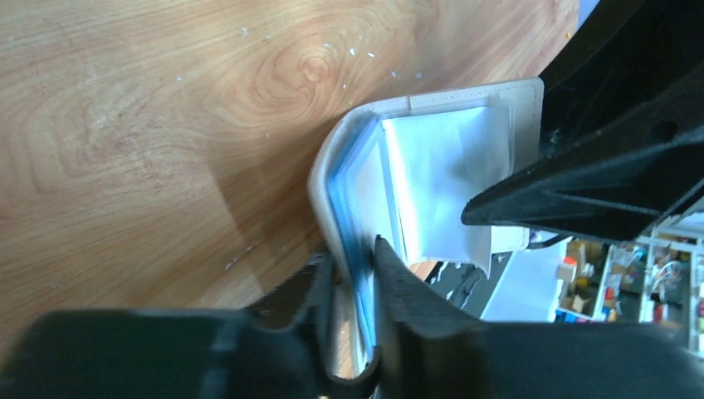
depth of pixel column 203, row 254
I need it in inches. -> 4.8 in
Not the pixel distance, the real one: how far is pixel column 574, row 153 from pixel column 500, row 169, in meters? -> 0.035 m
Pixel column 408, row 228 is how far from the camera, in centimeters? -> 19.3 cm
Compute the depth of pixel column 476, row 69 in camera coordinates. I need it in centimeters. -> 27.1 cm
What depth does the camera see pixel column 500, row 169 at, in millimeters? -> 172 mm
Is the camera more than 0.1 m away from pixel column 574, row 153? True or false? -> true
